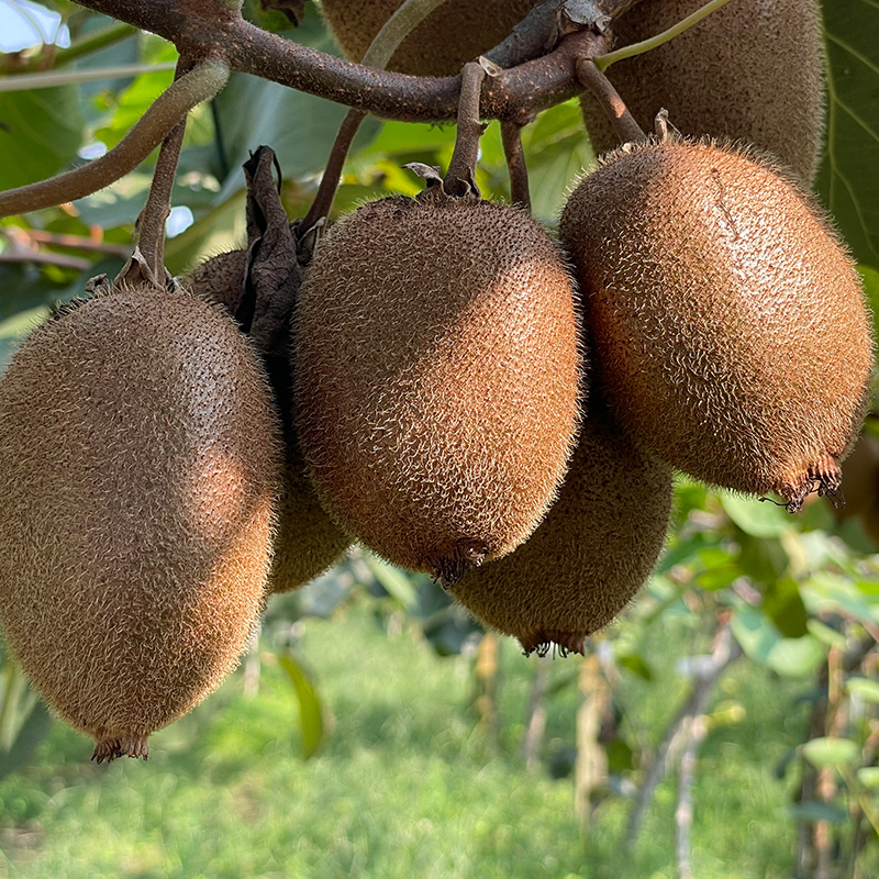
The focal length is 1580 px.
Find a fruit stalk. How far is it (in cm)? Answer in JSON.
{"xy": [467, 133], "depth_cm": 30.4}
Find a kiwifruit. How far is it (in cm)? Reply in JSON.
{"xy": [435, 377], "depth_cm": 28.4}
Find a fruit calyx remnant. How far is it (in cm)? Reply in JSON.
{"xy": [121, 748], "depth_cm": 28.1}
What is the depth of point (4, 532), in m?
0.278
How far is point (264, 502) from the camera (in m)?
0.286
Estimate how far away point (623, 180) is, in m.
0.305
